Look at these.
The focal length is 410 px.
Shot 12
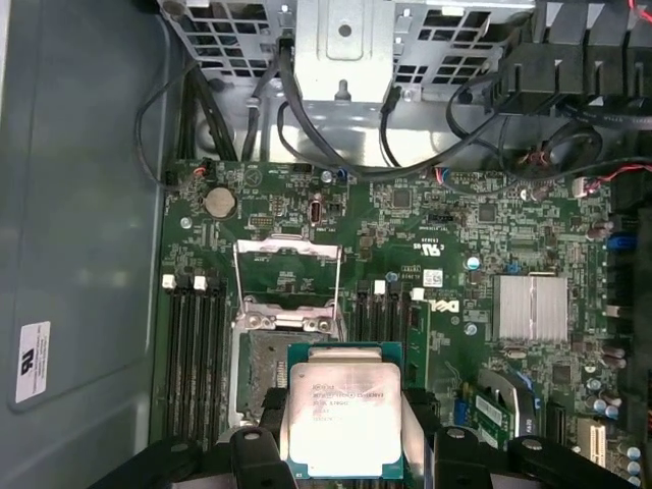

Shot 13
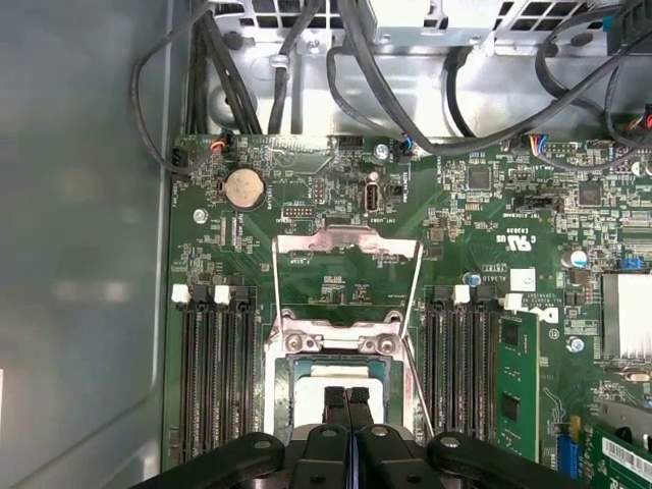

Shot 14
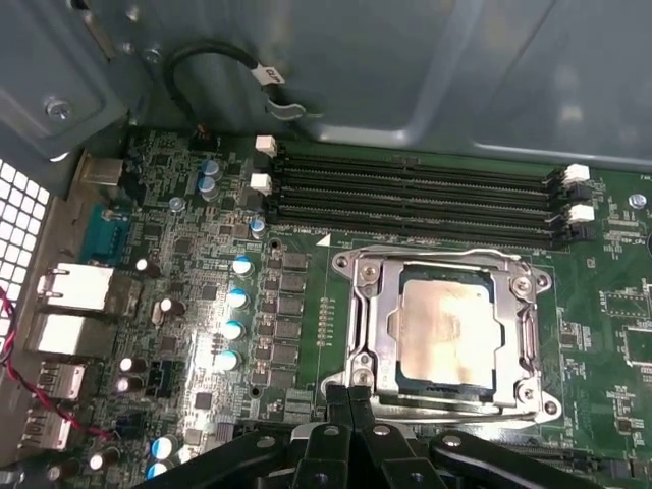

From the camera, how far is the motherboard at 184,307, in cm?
Around 18.1 cm.
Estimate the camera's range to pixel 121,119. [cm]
Around 16.0 cm.
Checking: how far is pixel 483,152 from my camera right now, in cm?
Around 20.3 cm.
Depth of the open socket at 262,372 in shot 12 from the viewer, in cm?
Around 26.5 cm.
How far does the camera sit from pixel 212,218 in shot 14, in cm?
Around 19.4 cm.
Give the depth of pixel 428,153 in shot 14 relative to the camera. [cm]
Around 20.6 cm.
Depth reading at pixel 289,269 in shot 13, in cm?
Around 21.0 cm.
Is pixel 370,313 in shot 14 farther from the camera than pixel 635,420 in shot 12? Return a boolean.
False
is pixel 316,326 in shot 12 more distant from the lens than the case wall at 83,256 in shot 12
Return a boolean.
True
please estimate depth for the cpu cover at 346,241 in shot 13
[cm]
Around 20.9 cm.
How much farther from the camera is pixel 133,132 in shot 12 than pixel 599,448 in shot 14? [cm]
6.8 cm.
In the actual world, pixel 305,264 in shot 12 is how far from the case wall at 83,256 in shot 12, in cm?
Around 13.1 cm.
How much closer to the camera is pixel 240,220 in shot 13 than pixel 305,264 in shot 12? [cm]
6.0 cm.
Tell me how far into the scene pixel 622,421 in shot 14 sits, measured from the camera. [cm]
Around 17.1 cm.
